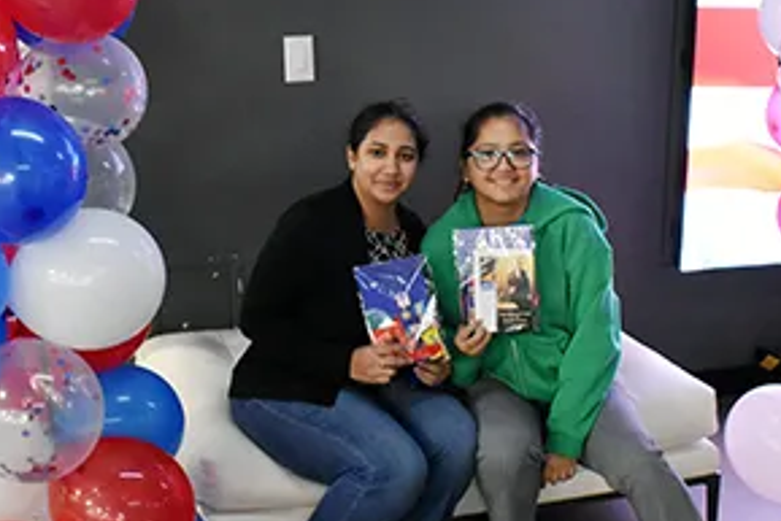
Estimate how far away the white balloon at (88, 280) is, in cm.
209.0
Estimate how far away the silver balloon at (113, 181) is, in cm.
232.4
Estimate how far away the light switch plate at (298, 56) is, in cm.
349.6
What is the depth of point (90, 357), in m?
2.322
